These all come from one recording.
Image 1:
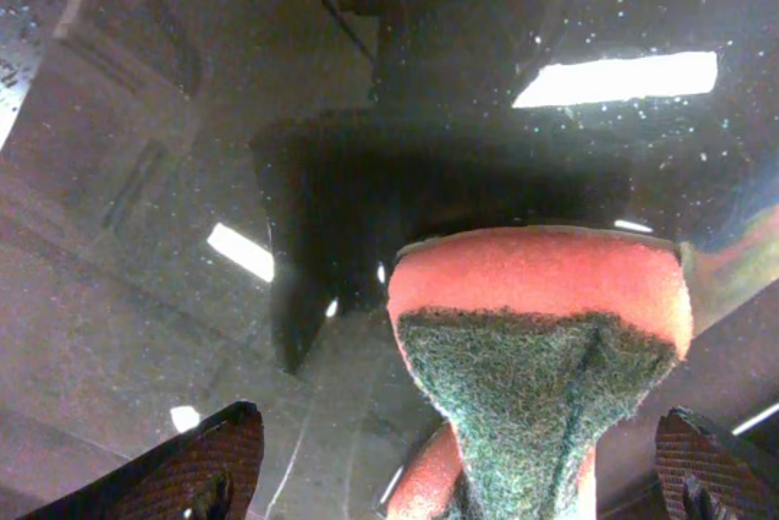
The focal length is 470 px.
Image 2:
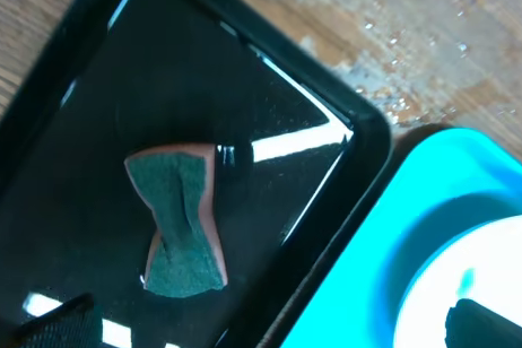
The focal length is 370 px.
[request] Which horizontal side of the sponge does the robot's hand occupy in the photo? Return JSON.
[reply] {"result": "right"}
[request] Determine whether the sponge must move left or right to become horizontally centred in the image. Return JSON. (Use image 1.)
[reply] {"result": "left"}
